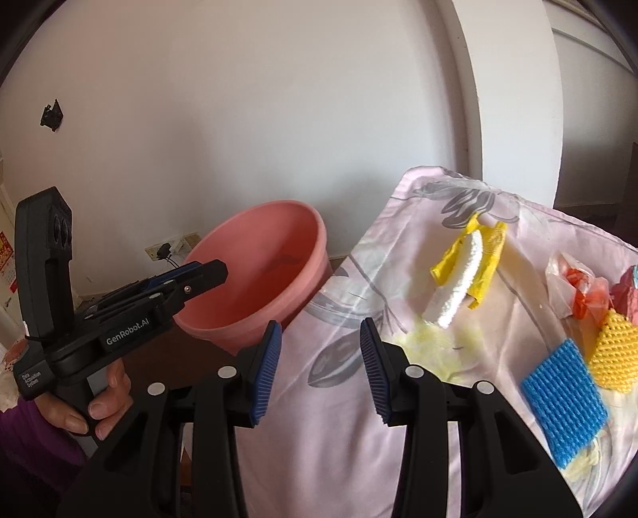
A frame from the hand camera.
- Of the two, point x=313, y=458 and point x=458, y=108, which one is farther back?
- point x=458, y=108
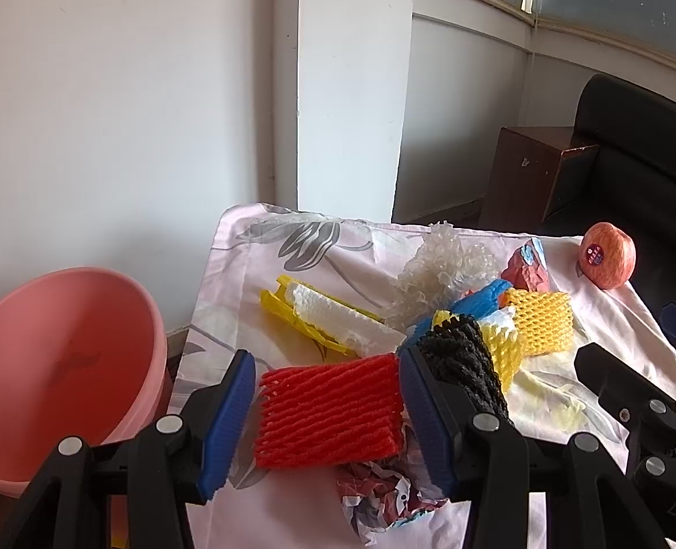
- Of the two, point x=513, y=44 and point x=178, y=76, which one is farther back?
- point x=513, y=44
